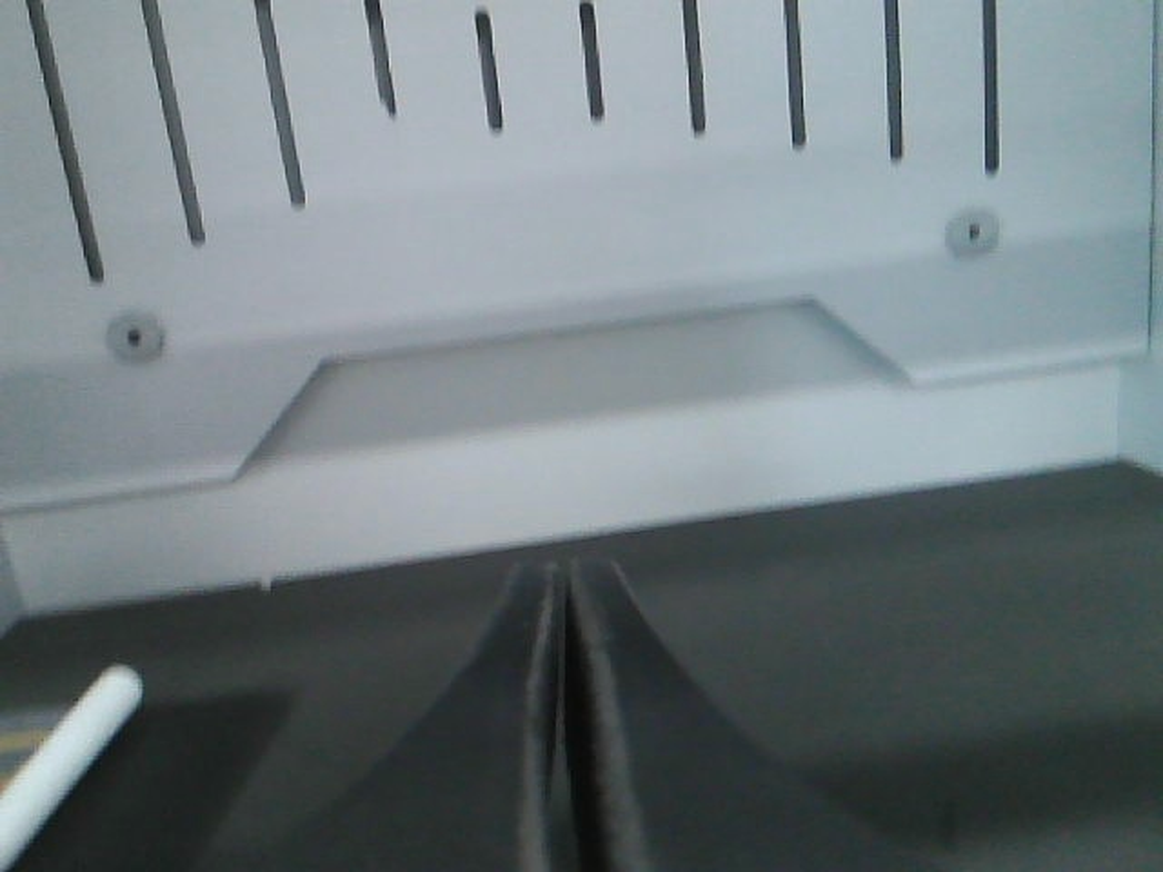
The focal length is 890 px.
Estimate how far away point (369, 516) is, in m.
0.969
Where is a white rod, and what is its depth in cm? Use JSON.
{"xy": [64, 765], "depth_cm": 63.4}
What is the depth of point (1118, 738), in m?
0.557
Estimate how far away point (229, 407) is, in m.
0.907
